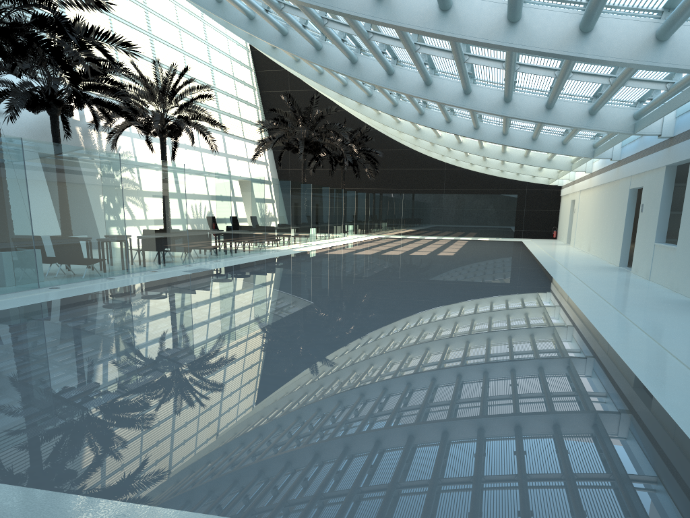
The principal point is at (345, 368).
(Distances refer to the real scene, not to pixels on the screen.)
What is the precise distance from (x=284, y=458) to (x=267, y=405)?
1.08m

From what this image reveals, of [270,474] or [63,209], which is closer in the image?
[270,474]

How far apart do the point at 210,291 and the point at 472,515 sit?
30.2 feet

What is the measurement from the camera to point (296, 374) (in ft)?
18.6

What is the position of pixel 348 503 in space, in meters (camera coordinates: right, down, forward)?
(0.02, 0.73, 3.19)

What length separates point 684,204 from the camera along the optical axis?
12.0 meters

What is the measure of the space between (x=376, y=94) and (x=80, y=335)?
1624cm

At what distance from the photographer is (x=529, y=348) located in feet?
22.8

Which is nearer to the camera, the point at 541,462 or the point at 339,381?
the point at 541,462

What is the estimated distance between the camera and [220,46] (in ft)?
113

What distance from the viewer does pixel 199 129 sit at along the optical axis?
23743mm

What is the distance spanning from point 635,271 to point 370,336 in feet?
36.7

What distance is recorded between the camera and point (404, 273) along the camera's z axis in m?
15.3

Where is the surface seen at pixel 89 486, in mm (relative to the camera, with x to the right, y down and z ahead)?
(-1450, 670, 3332)

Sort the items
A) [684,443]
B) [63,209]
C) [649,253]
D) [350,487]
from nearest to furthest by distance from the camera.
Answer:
[350,487] < [684,443] < [63,209] < [649,253]

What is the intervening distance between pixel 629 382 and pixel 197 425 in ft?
13.2

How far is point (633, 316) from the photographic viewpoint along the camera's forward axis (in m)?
9.01

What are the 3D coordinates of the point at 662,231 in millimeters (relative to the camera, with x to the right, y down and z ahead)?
(7494, -3245, 13886)

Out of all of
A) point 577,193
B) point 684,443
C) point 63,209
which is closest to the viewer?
point 684,443

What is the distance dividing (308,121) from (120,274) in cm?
1752

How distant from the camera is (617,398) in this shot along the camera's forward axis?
509 cm

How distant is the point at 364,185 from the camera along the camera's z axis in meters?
39.3

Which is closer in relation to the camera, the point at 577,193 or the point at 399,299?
the point at 399,299
